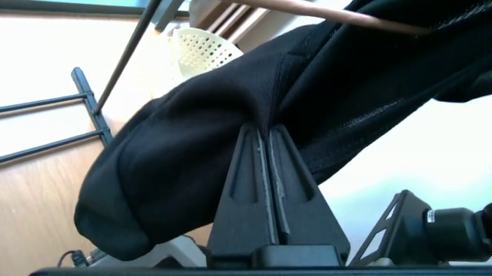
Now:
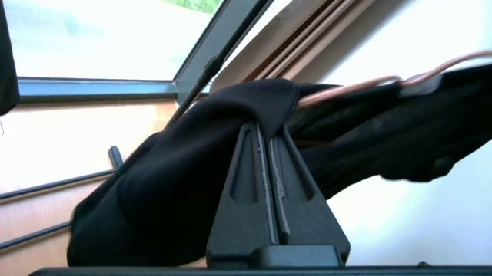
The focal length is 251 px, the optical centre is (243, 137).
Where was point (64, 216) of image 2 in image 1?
[30, 142]
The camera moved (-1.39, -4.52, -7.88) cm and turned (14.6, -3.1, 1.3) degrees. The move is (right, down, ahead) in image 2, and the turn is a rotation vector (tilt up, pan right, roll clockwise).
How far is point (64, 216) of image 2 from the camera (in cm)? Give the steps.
In image 1: (30, 142)
Lens distortion: small
With the camera's turn undone = (30, 142) rotated by (-14.6, 3.1, -1.3) degrees = (45, 211)
Disparity in x = 45 - 64 = -19 px
Pixels from centre = 45 - 243 = -198 px
Depth = (focal length * move right - pixels from centre * move ahead) / disparity = (251 * (-1.39) - (-198) * (-7.88)) / (-19) = (-348.89 - 1560.24) / (-19) = -1909.13 / (-19) = 100.5 cm
